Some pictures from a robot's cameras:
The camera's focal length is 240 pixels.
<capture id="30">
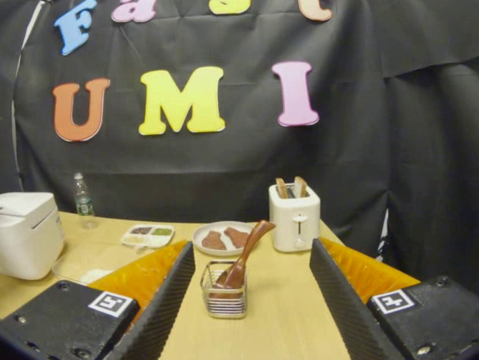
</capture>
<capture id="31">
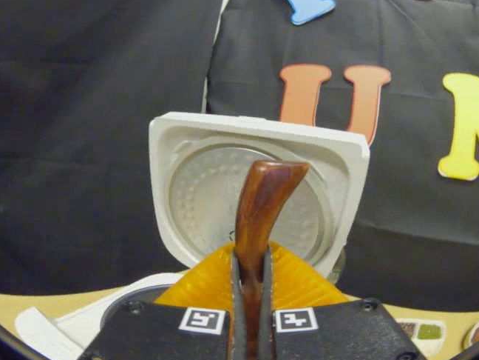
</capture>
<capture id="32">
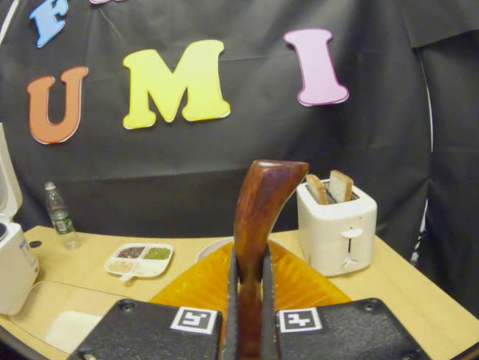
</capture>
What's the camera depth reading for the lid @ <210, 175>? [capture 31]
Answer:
about 9.6 inches
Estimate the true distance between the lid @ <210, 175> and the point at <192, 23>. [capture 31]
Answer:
about 32.5 inches
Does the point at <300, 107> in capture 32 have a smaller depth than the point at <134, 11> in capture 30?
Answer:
yes
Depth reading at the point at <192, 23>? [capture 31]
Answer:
about 27.6 inches
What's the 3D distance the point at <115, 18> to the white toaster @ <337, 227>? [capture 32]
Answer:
about 39.7 inches
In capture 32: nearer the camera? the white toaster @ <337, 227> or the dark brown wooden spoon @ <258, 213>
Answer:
the dark brown wooden spoon
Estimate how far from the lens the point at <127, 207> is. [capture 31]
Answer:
about 33.9 inches
